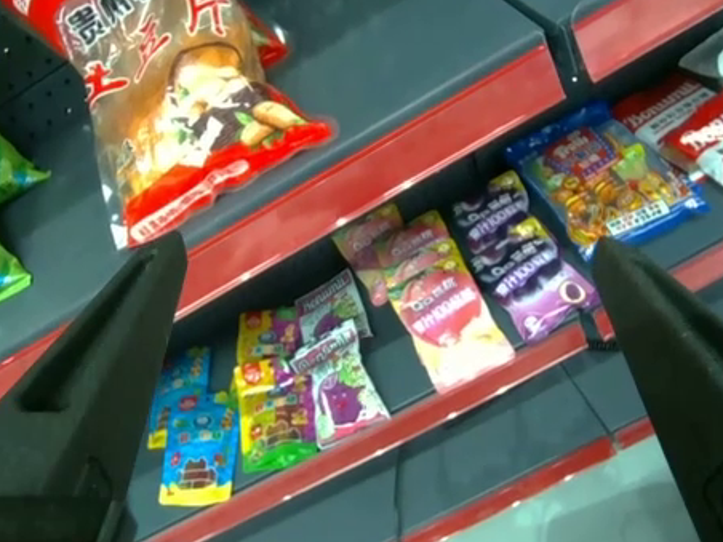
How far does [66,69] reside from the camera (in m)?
0.540

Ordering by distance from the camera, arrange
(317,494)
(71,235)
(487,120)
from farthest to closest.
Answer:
(317,494)
(71,235)
(487,120)

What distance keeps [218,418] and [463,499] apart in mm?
490

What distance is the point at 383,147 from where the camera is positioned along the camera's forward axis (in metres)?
0.353

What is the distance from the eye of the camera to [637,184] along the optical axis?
0.696 metres

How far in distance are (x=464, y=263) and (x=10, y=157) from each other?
55.9 centimetres

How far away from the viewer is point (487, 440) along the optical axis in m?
1.008

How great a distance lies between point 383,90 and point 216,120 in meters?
0.119

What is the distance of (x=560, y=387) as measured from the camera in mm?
1015

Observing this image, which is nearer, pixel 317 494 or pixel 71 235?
pixel 71 235

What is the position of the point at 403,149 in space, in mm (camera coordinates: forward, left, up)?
(356, -28, 81)

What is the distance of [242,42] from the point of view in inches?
14.95

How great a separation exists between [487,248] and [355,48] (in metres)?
0.399

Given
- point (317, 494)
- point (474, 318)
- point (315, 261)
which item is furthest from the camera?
point (317, 494)

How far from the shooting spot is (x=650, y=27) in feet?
1.123

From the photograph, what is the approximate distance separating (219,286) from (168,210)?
0.068 meters

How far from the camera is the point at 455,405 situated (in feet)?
2.259

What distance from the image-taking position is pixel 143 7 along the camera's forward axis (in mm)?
390

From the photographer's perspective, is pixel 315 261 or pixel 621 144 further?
pixel 315 261

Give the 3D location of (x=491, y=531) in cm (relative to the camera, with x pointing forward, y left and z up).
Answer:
(101.1, -24.9, -49.9)

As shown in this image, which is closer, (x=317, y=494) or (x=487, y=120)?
(x=487, y=120)

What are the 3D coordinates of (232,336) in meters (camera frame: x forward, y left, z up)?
(0.851, 0.207, -0.107)

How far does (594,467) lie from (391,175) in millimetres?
895
